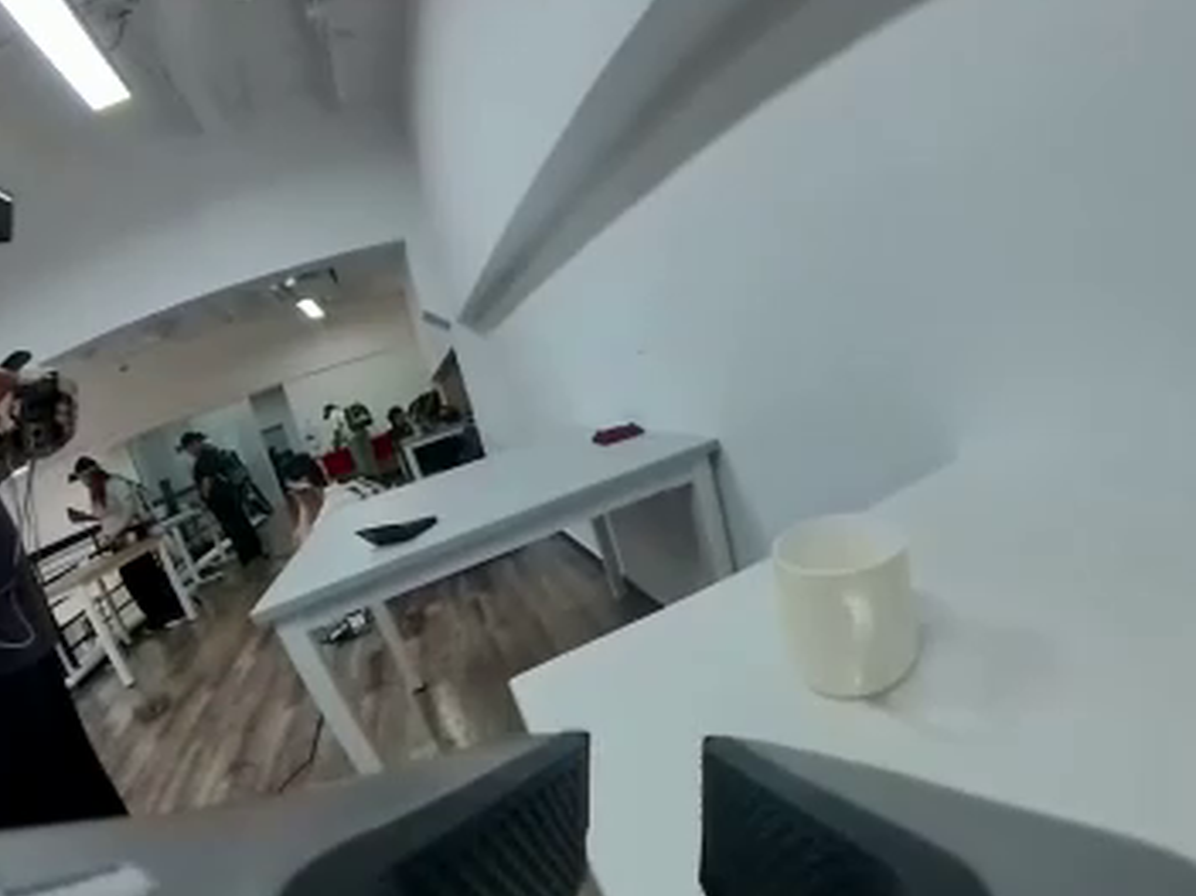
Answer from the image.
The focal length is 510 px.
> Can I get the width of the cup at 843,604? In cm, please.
approximately 7.9 centimetres
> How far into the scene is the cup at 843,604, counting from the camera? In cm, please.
approximately 26.7 centimetres
